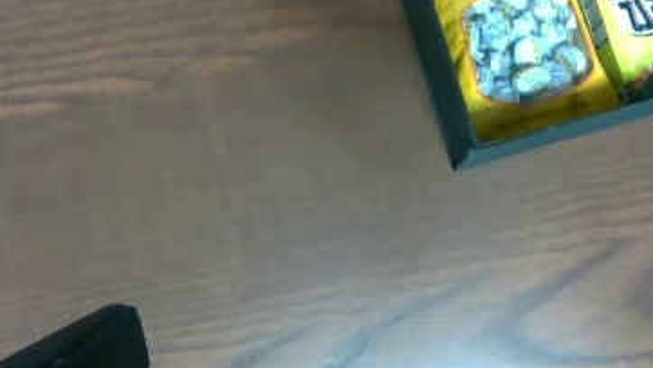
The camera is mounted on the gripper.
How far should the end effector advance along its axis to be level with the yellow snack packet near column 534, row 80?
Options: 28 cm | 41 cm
28 cm
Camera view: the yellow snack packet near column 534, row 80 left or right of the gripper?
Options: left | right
right
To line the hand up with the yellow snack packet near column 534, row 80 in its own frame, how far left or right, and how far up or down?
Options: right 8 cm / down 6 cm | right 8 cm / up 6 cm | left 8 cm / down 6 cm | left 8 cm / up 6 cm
right 8 cm / down 6 cm
